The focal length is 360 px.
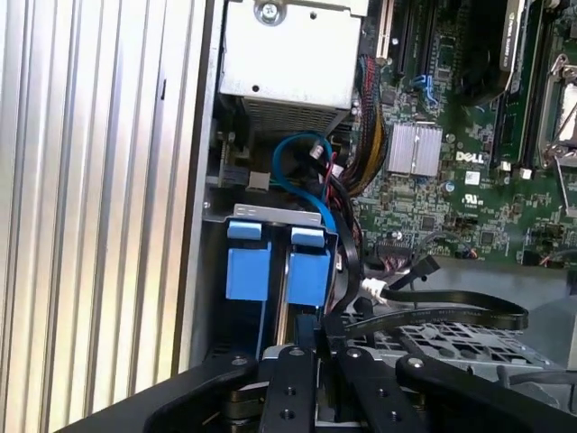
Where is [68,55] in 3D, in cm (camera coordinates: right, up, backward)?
(-19.6, 14.7, -31.4)

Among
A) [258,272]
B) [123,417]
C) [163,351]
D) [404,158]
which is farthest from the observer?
[163,351]

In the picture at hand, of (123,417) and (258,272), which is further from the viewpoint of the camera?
(258,272)

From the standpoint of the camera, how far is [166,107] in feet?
1.059

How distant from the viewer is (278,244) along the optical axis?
190mm

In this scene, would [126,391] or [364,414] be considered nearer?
[364,414]

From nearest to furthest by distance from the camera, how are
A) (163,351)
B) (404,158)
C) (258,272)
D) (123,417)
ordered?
(123,417) → (258,272) → (404,158) → (163,351)

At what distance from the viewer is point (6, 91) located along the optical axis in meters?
0.313

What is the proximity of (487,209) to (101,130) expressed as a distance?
35.9 centimetres

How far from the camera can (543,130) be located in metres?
0.319

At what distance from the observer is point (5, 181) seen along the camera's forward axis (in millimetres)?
319

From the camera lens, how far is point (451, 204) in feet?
1.057

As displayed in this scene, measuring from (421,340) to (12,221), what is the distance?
373 mm

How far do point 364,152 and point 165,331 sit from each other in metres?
0.245

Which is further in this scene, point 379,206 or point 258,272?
point 379,206

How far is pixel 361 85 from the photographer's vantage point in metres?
0.238

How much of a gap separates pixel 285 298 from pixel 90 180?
23.8 centimetres

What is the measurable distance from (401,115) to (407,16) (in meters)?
0.082

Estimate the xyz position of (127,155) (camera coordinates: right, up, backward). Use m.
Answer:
(-0.147, 0.059, -0.324)

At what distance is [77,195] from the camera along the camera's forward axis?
1.059 ft

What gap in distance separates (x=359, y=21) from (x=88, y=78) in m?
0.263

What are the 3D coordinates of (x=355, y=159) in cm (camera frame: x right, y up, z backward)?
(4.7, 4.3, -25.1)

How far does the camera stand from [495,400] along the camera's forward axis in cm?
8.4
